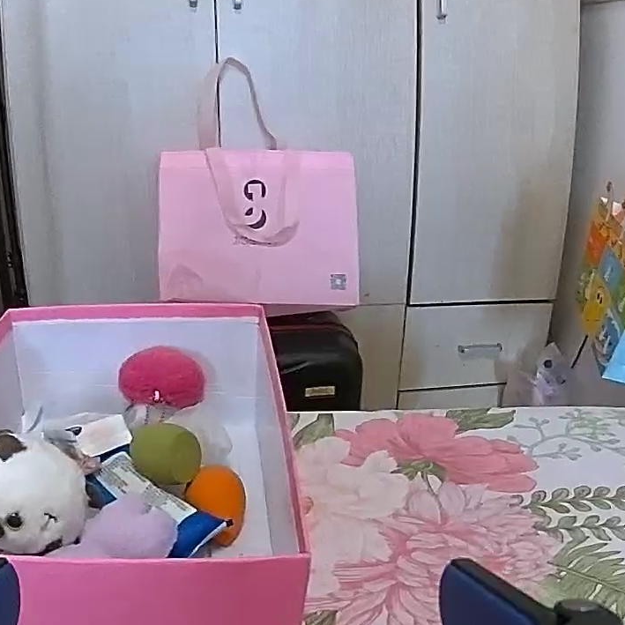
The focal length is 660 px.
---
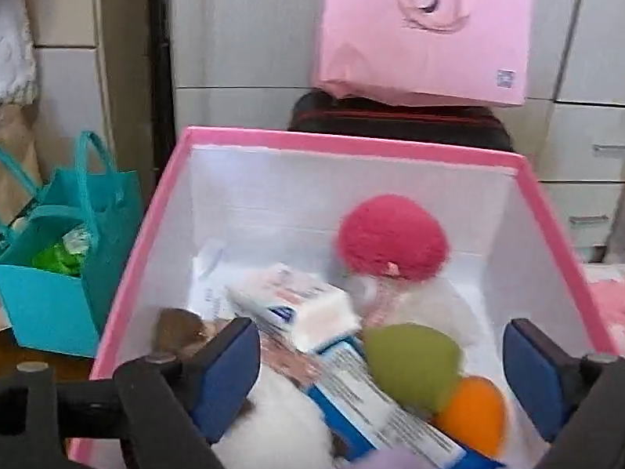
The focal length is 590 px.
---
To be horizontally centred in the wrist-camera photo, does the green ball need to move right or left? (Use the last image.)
Left.

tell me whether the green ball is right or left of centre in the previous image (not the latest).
Left.

